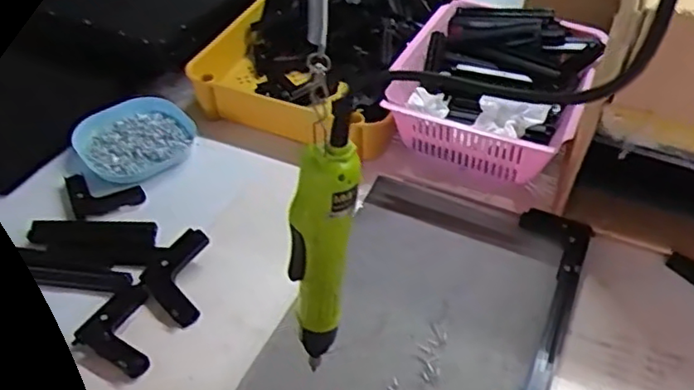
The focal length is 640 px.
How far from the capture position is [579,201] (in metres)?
0.687

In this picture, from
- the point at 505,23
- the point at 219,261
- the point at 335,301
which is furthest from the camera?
the point at 505,23

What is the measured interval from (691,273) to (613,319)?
0.113 meters

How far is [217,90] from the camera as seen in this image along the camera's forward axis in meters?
0.792

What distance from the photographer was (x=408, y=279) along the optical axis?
24.82 inches

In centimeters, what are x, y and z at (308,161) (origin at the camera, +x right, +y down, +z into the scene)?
(-2.3, -2.0, 38.1)

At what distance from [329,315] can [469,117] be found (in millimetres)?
382

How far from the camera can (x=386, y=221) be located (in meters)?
0.695

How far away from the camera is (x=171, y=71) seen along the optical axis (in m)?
0.888

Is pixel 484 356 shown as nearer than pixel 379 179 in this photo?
Yes

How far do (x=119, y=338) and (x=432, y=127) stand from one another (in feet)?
1.271

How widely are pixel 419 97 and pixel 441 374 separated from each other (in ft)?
1.082

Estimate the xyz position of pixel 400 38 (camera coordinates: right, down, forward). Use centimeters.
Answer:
(7.5, -22.1, 90.1)

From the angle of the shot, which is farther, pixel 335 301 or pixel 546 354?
pixel 546 354

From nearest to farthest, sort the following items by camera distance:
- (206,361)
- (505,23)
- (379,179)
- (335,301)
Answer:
(335,301)
(206,361)
(379,179)
(505,23)

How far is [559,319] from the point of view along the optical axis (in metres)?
0.614

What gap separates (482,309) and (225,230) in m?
0.276

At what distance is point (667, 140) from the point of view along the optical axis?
1.949 feet

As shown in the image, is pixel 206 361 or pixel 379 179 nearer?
pixel 206 361

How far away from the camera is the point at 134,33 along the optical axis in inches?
32.52

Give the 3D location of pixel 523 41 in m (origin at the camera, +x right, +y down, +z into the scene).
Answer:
(0.227, -0.197, 0.817)

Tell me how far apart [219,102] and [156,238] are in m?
0.208

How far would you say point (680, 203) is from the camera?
68.6cm
